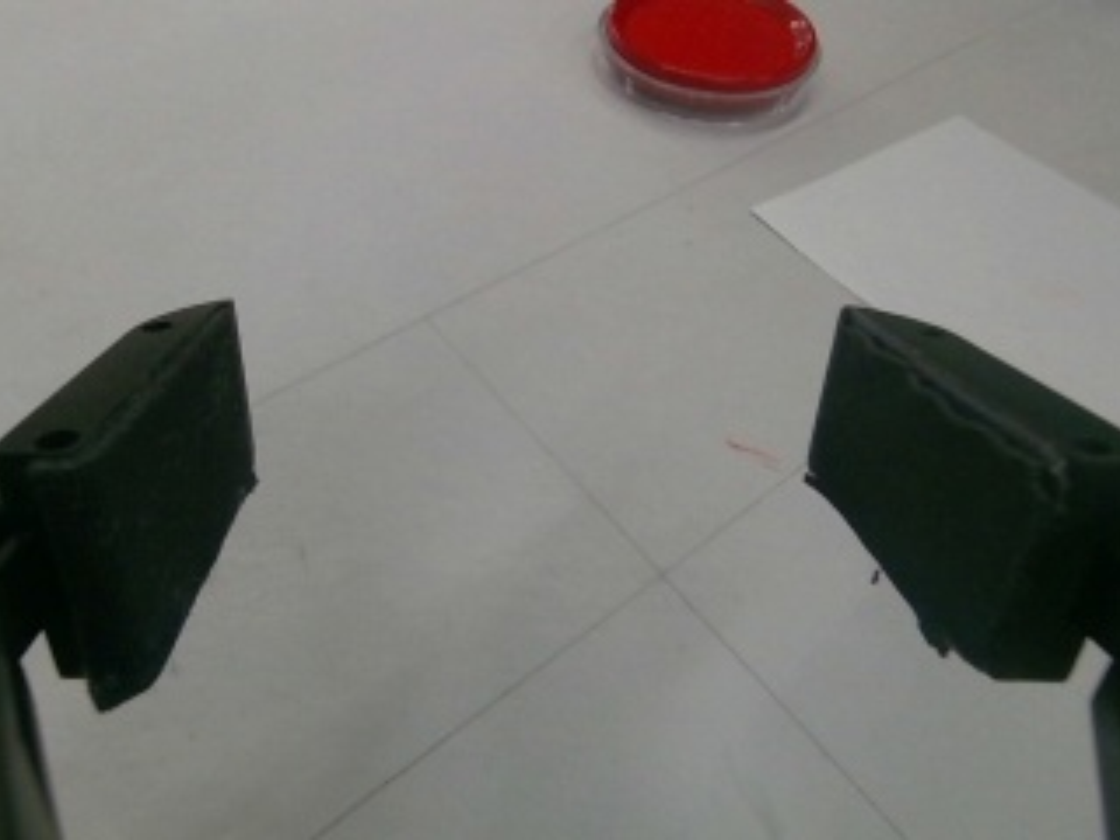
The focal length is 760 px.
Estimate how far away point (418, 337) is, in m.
0.203
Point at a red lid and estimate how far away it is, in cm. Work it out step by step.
Position in the image: (712, 43)
Endpoints: (614, 47), (817, 47)
Size in pixels = 817 − 614 = 203 px
Real size ≈ 7.4 cm
Distance = focal length × real size / size in pixels = 760 × 7.4 / 203 = 27.7 cm
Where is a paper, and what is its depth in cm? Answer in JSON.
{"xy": [964, 239], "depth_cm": 23.3}
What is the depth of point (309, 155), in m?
0.247
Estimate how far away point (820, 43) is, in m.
0.299
